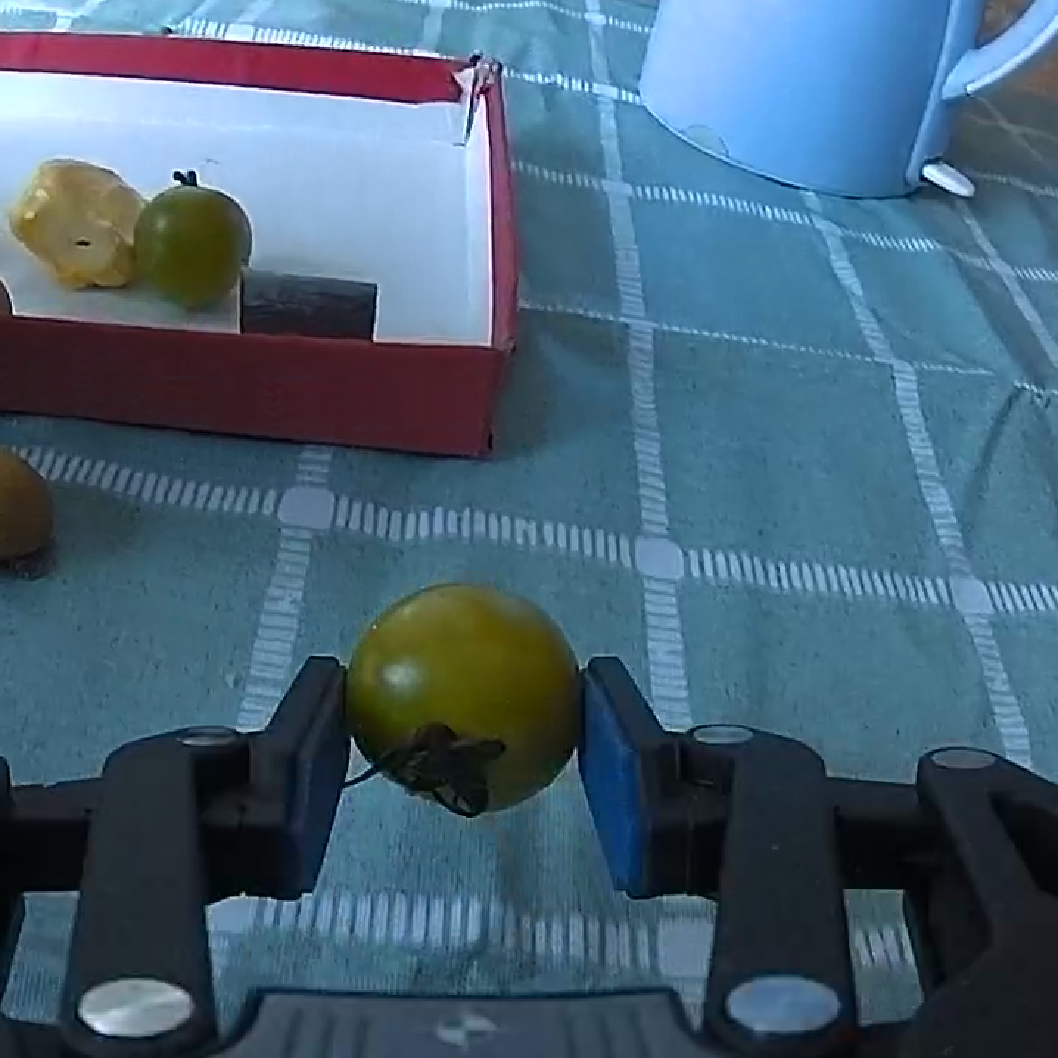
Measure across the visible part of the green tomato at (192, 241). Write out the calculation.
Real size ~ 3.4 cm
Opposite edges: (159, 294), (223, 194)
Size in pixels = sqrt((223 - 159)**2 + (294 - 194)**2) = 119 px
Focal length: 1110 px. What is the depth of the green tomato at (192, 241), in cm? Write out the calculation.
Depth = focal length * real size / size in pixels = 1110 * 3.4 / 119 = 31.7 cm
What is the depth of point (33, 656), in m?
0.22
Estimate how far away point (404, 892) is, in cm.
19.1
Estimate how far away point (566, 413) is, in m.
0.31
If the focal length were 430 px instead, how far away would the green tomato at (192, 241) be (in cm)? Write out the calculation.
Depth = focal length * real size / size in pixels = 430 * 3.4 / 119 = 12.3 cm
